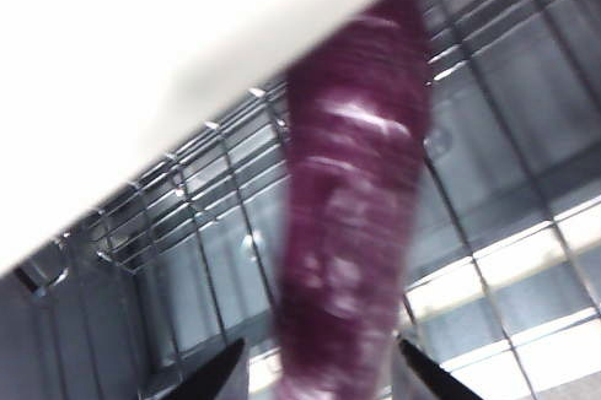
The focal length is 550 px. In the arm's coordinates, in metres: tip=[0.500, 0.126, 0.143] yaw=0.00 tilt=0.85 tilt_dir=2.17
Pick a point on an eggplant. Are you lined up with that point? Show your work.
Eggplant: pixel (353, 259)
Spot straight below the gripper: (329, 352)
Gap right in the picture ≈ 0.009 m
Gap up in the picture ≈ 0.022 m
Picture right, in the arm's axes = (cos(yaw), sin(yaw)) = (cos(0.00), sin(0.00)) = (1.000, 0.000)
Picture up, in the arm's axes = (-sin(yaw), cos(yaw)) = (0.000, 1.000)
Move = gap right × picture right + gap up × picture up = 0.009 × (1.000, 0.000) + 0.022 × (0.000, 1.000) = (0.009, 0.022) m
Target = tip + move = (0.500, 0.126) + (0.009, 0.022) = (0.509, 0.148) m
Distance to move = √(0.009² + 0.022²) = 0.024 m
Lined up (within 0.02 m)? 0.024 ≥ 0.02, so no
